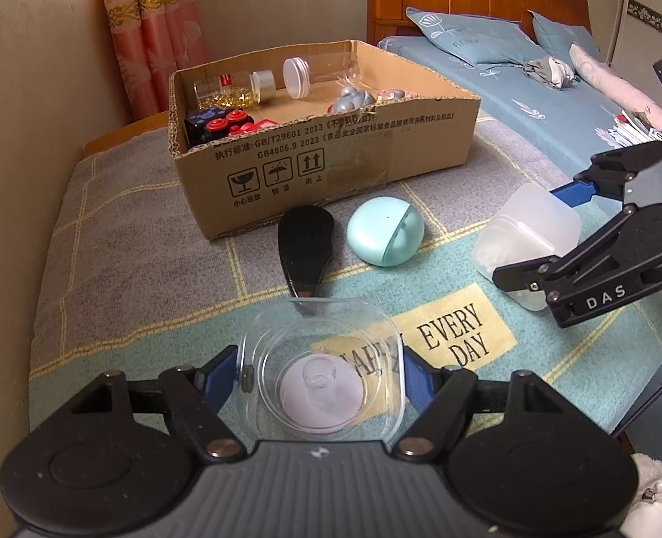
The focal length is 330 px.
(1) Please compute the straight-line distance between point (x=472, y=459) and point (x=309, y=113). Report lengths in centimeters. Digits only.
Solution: 35.5
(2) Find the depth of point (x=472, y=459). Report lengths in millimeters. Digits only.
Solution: 52
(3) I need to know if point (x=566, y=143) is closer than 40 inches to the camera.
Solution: yes
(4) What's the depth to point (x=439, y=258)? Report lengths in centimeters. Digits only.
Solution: 22.5
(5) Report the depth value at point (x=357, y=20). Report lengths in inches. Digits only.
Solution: 45.5
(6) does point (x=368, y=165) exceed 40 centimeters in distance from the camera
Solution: no
